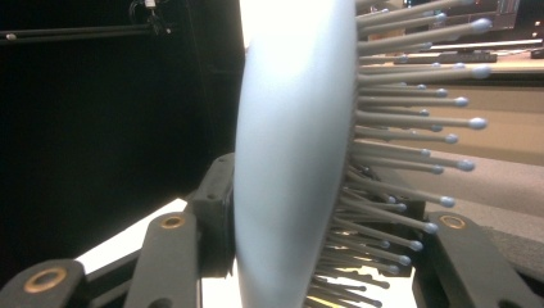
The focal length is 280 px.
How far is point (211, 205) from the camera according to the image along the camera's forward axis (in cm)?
7.6

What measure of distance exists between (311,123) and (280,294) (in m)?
0.041

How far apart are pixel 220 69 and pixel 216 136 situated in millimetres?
350

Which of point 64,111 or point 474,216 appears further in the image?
point 474,216

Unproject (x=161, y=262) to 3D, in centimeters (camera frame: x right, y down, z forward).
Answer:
(-2.4, 2.4, 6.1)

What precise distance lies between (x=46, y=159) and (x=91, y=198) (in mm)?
228

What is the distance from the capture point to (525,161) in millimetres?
1244

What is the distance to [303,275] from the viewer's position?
0.211 feet

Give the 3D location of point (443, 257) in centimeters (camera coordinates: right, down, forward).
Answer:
(3.9, 2.4, 6.3)

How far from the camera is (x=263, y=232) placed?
64 millimetres

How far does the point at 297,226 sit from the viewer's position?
0.060 m

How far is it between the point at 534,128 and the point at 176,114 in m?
1.616

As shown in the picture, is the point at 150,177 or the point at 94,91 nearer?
the point at 94,91

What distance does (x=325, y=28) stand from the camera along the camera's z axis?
0.054 metres

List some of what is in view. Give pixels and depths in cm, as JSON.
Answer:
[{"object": "hairbrush", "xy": [289, 167], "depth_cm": 5.7}]

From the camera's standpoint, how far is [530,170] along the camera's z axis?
1.728 m

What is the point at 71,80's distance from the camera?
3.399 ft

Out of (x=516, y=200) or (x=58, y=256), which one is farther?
(x=516, y=200)
